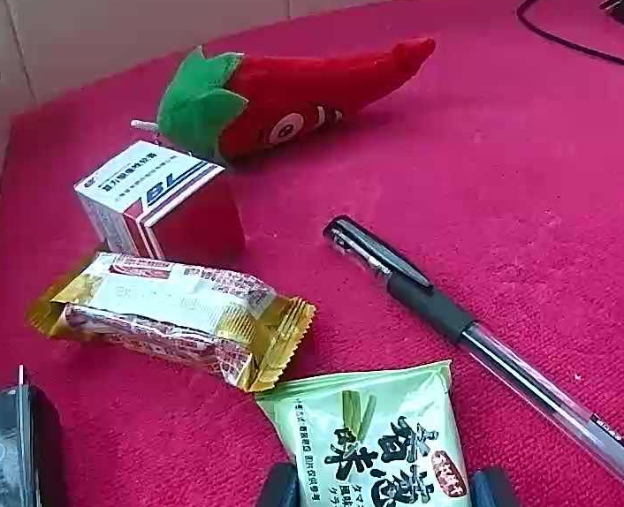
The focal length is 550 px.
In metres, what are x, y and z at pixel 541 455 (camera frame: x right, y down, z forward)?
(0.058, 0.050, 0.122)

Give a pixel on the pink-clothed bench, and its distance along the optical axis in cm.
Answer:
(569, 147), 23.2 cm

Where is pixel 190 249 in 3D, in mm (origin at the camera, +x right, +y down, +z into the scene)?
(-39, -2, 173)

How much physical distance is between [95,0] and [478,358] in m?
0.337

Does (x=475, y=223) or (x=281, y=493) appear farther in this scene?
(x=475, y=223)

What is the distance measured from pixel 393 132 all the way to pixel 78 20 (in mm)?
239

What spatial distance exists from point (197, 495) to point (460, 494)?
6.5 cm

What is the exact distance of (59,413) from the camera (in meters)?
0.149

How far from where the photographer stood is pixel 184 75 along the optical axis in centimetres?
21.9

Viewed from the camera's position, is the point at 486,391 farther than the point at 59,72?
No

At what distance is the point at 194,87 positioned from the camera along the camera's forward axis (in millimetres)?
209

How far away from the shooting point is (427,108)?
26.6 cm

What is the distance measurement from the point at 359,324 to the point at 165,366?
0.060 m

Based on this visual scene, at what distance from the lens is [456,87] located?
0.285 meters

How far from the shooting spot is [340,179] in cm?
22.1

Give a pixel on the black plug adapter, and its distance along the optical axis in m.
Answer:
(8, 474), 0.112 m

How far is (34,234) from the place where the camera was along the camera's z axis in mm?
221

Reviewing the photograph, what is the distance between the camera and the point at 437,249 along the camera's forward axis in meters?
0.184

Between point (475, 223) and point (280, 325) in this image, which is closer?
point (280, 325)
